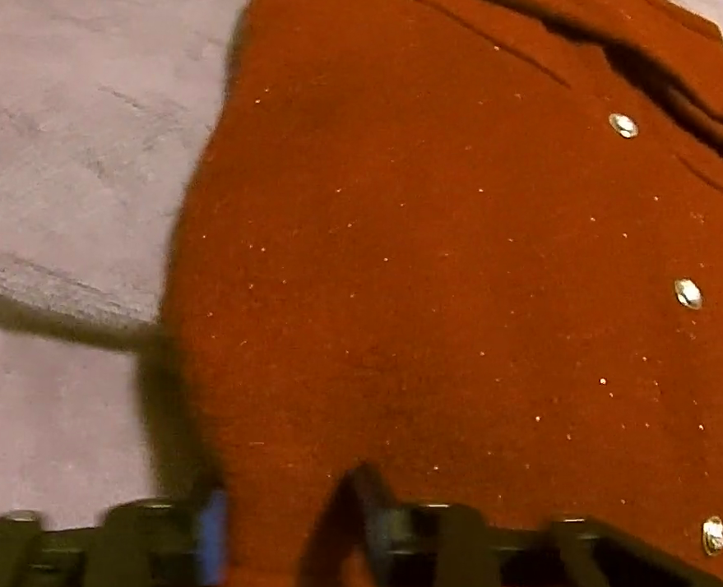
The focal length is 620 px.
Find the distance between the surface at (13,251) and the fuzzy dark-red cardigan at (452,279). Somewhere around 13.3 centimeters.
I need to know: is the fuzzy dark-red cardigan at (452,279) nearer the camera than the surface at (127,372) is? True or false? False
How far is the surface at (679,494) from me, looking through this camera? Somewhere near 21.5 centimeters.
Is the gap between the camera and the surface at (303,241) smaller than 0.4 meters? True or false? True
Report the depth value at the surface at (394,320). About 18.1 centimeters.
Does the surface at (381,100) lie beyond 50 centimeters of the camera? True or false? False
